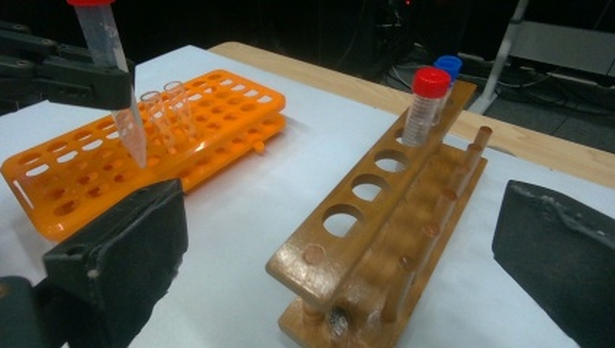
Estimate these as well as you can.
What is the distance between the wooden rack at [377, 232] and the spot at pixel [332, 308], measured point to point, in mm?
roughly 71mm
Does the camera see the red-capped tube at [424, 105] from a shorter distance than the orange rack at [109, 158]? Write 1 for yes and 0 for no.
1
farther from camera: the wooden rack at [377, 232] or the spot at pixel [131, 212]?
the wooden rack at [377, 232]
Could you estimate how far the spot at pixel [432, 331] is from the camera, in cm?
roughly 20.6cm
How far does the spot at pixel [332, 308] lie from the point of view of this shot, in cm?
roughly 20.4cm
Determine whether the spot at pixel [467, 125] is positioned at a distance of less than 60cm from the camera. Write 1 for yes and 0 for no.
1
